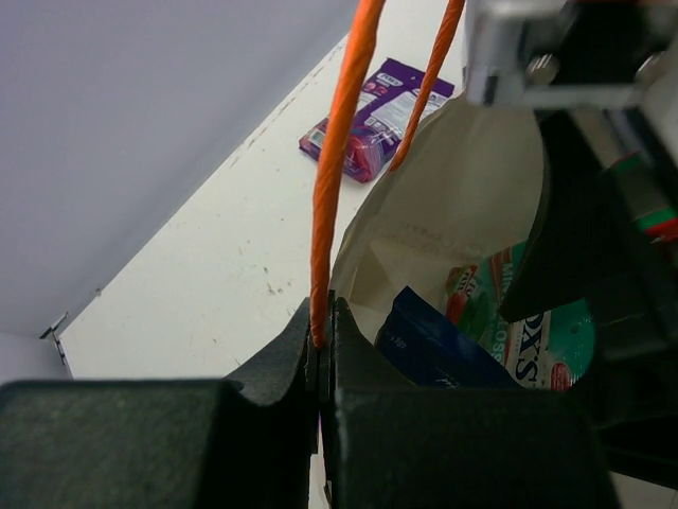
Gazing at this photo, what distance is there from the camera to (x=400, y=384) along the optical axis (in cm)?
8.0

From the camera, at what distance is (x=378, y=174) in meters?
0.512

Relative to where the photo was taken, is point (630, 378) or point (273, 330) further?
point (273, 330)

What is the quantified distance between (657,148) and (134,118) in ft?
1.965

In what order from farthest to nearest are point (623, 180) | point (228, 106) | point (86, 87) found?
point (228, 106) > point (86, 87) > point (623, 180)

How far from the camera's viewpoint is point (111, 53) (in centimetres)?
49.4

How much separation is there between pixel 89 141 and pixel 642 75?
612mm

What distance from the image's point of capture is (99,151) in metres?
0.550

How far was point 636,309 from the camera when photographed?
0.091 metres

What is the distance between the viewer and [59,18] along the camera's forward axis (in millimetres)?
446

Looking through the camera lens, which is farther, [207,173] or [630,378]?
[207,173]

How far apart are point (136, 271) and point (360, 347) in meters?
0.603

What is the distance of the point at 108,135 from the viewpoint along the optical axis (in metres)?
0.546

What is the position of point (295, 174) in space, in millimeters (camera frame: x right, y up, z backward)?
(-69, 114, -564)

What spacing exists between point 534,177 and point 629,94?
16.0 centimetres

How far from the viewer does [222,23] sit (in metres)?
0.551

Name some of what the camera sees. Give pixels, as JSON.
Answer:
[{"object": "orange handle", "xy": [341, 148]}]

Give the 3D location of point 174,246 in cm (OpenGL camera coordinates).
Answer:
(-25.2, 1.7, -60.4)
